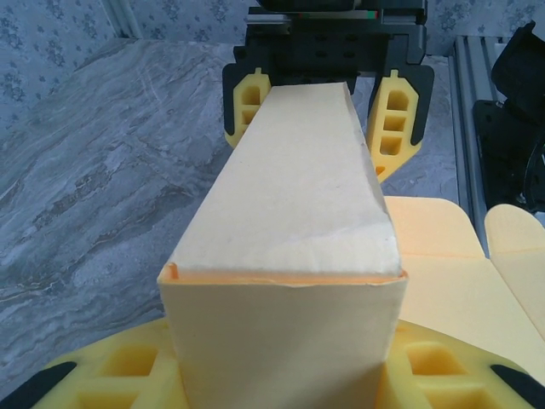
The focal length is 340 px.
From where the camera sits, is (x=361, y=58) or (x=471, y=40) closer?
(x=361, y=58)

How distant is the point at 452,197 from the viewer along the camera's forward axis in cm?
40.2

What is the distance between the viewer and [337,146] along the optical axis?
90 millimetres

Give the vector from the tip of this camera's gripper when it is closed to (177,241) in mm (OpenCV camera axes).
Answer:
(-118, 8, 300)

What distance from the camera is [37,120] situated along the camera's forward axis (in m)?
0.568

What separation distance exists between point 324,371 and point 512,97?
1.362 feet

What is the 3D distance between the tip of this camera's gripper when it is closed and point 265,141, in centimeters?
5.3

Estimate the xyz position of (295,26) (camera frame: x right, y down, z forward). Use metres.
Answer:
(0.010, -0.096, 0.180)

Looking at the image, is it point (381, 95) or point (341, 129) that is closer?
point (341, 129)

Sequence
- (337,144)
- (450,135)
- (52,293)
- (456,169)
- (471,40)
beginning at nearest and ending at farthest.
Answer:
(337,144) → (52,293) → (456,169) → (450,135) → (471,40)

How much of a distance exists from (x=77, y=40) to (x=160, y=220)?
520mm

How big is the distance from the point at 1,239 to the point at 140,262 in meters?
0.196

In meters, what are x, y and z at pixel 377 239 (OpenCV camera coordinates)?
(0.017, 0.006, 0.056)

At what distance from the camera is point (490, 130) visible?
1.436 feet

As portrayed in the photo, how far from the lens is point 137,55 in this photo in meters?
0.683

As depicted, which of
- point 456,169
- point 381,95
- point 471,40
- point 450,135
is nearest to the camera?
point 381,95

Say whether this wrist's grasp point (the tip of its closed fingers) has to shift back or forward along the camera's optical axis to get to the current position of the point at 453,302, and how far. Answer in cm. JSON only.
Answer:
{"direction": "forward", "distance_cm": 8.1}

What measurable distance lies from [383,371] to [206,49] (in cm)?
72.4

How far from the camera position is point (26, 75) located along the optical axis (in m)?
0.593

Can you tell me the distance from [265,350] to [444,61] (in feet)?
2.195

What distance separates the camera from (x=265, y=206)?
66 mm

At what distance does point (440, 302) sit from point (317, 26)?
0.525 ft

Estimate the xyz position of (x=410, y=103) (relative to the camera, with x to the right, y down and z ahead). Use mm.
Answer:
(69, -53, 173)

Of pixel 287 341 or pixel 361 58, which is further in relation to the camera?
pixel 361 58

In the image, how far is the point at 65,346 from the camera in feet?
1.069

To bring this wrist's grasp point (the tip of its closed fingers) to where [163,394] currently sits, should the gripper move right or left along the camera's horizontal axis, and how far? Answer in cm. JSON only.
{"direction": "left", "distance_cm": 2.1}

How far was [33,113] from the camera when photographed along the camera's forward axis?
58.3cm
